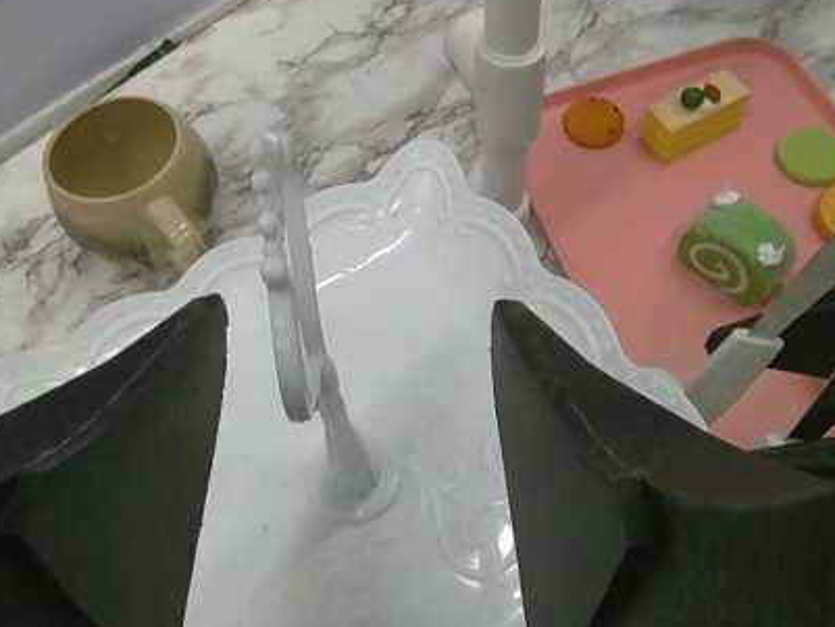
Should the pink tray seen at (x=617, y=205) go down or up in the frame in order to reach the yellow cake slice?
up

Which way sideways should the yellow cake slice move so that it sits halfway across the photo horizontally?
left

